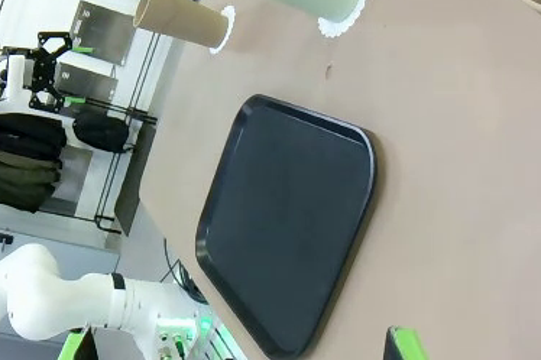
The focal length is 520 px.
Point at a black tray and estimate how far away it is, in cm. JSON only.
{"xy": [290, 194], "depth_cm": 61.6}
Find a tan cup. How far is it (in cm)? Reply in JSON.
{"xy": [164, 12], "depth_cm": 86.3}
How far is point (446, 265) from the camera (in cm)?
39.1
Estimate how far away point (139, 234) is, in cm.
410.7
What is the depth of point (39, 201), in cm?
411.3
